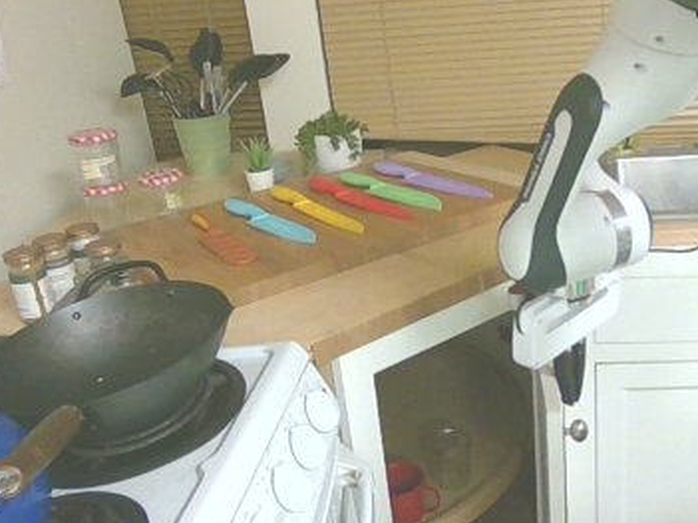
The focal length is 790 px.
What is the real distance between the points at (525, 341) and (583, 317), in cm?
10.9
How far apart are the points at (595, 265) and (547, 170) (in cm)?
13.5
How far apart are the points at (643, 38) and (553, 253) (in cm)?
24.1
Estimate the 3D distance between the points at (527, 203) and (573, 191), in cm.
6.0
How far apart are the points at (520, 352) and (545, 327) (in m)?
0.046
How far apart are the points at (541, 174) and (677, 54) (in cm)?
17.9
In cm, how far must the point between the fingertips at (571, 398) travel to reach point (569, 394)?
1.7
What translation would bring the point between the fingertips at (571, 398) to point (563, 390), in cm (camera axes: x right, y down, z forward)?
-1.2, -1.3, -0.9
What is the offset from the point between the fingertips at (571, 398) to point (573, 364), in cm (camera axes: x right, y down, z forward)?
-0.2, -5.1, -3.3
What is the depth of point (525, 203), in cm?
83.9
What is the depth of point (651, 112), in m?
0.741
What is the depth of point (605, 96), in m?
0.736
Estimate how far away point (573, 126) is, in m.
0.755
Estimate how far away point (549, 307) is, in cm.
98.0
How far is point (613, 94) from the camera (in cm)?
73.4
